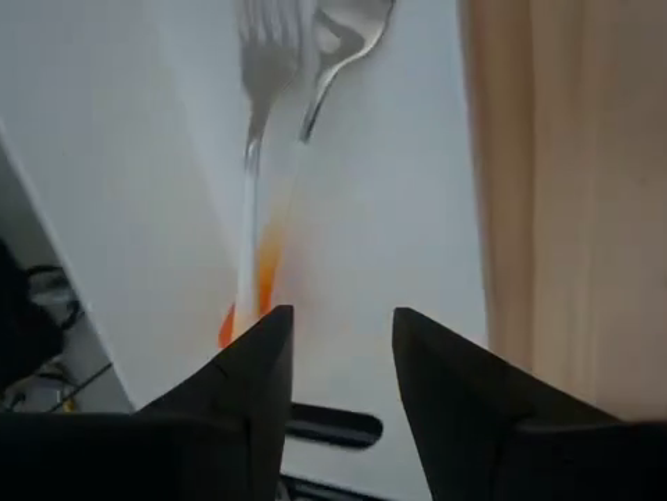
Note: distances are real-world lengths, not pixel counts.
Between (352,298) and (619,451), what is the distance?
0.564 ft

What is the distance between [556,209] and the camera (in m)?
0.165

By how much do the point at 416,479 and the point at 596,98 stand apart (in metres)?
0.140

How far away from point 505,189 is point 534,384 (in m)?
0.113

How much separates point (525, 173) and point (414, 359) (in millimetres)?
102

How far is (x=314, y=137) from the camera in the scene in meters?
0.186

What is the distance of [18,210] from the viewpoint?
1.708 m

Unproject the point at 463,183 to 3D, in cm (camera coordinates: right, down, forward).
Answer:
(4.8, -2.5, 17.1)

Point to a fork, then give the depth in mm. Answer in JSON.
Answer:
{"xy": [266, 84], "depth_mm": 183}

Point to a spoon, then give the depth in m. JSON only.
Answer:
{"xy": [341, 50], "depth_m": 0.165}

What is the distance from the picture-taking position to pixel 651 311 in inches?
6.62

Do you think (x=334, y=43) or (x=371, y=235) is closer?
(x=334, y=43)

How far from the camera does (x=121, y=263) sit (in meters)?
0.173

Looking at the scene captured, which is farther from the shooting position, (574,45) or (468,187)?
(468,187)

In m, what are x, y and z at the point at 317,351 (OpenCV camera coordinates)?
(-0.009, 0.052, 0.233)

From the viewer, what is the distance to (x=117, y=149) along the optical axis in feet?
0.559

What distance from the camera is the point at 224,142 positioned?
0.202 meters

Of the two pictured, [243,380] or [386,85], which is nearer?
[243,380]

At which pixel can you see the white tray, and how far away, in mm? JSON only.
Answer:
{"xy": [391, 209], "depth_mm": 187}

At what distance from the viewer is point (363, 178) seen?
18.5cm
